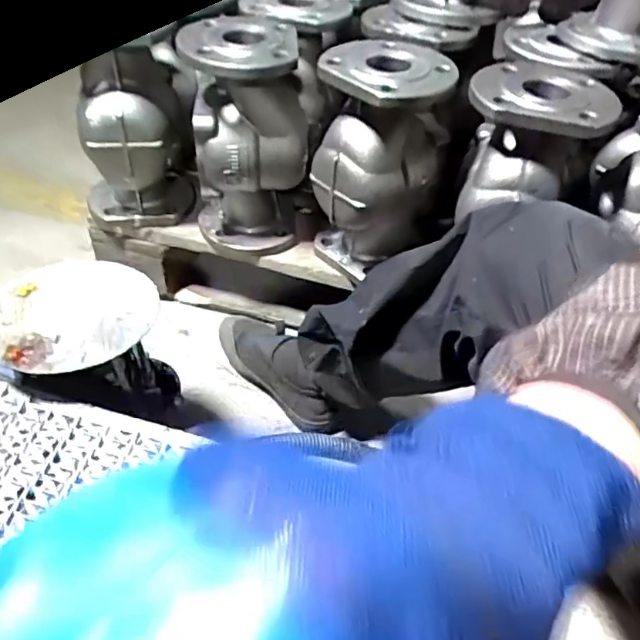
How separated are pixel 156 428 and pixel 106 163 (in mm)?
431

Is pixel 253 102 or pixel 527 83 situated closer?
pixel 527 83

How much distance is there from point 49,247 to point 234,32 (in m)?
0.58

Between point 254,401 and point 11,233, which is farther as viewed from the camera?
point 11,233

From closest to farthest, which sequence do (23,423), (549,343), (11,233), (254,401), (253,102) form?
1. (549,343)
2. (23,423)
3. (253,102)
4. (254,401)
5. (11,233)

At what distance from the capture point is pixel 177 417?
2.244 ft

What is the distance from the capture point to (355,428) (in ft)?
2.47

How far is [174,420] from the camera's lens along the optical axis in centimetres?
68.2

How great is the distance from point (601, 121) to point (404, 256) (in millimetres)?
260

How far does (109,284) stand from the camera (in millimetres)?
603

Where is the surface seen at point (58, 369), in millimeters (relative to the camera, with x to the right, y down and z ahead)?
(-239, 46, 516)

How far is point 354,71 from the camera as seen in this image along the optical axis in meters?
0.65

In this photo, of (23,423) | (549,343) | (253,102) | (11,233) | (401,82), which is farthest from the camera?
(11,233)

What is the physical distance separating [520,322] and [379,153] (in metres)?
0.33

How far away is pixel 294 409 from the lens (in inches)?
30.03

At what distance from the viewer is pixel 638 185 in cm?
63.5

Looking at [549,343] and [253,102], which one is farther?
[253,102]

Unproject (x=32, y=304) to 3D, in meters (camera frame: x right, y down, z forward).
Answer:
(-0.292, -0.016, 0.572)

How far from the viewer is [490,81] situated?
24.94 inches

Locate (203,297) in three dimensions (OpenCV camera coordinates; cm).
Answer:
(-19.4, -3.8, 93.7)

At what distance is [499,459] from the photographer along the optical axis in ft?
0.47

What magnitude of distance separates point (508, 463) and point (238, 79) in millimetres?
600

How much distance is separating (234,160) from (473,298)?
414 millimetres
